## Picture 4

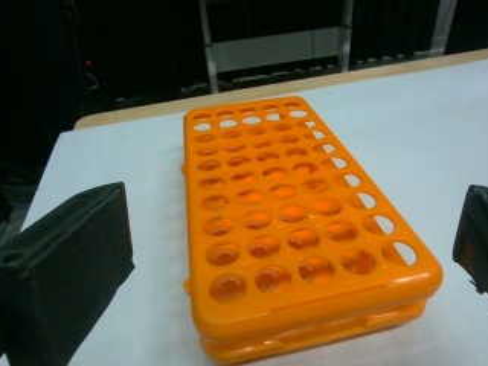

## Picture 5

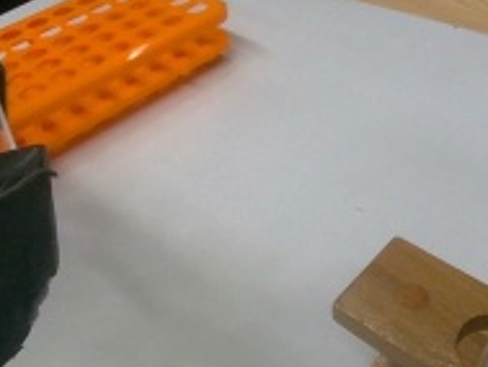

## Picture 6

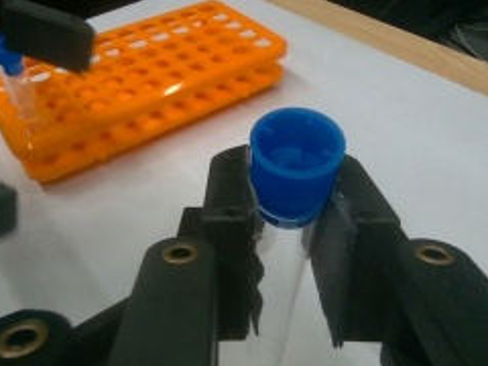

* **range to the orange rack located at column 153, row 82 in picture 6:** 0.349 m
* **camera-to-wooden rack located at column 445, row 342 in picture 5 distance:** 0.159 m
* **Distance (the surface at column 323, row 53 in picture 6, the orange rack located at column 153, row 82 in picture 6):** 0.205 m
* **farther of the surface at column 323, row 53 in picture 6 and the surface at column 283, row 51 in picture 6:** the surface at column 323, row 53 in picture 6
